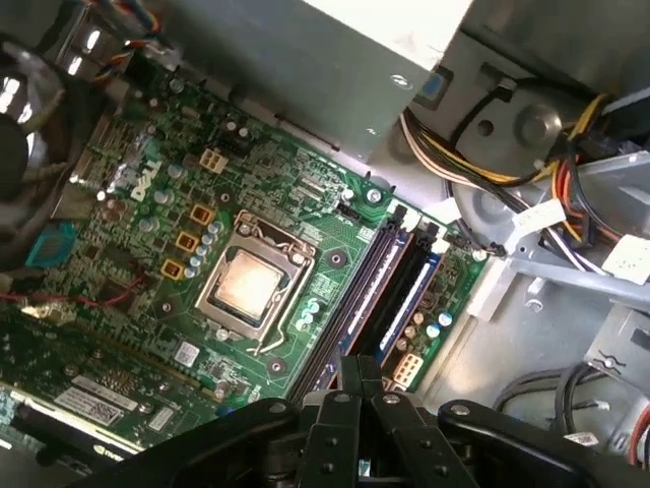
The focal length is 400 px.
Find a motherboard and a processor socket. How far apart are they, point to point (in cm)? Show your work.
Motherboard: pixel (236, 261), depth ≈ 23.6 cm
Processor socket: pixel (260, 273), depth ≈ 23.6 cm
Offset in the image plane ≈ 1.6 cm
Depth offset = 23.6 - 23.6 = 0.0 cm
Total distance = √(offset in the image plane² + depth offset²) = √(1.6² + 0.0²) = 1.6 cm
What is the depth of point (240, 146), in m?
0.236
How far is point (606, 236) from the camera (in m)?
0.239
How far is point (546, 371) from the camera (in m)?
0.255
